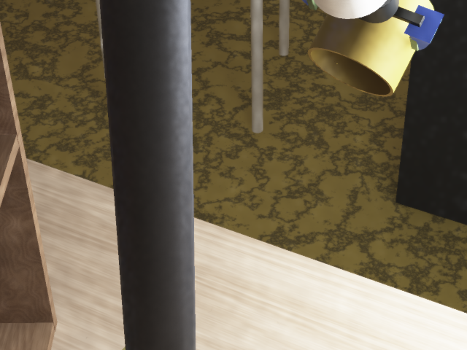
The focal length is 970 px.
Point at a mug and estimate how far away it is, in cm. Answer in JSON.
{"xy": [366, 49], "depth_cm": 84.9}
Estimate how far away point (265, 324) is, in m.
1.07
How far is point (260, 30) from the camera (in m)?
2.28
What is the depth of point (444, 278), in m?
2.04
